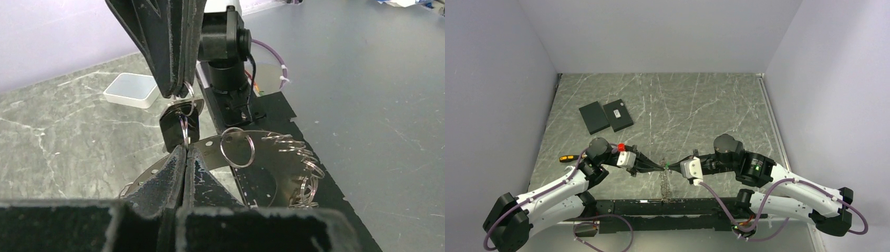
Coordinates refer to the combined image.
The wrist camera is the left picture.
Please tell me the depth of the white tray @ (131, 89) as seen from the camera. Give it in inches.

21 inches

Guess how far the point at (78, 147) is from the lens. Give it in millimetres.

484 millimetres

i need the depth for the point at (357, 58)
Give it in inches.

21 inches

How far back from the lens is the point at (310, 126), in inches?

18 inches

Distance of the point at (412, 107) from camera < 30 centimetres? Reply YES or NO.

NO

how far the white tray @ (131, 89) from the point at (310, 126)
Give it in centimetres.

33 centimetres

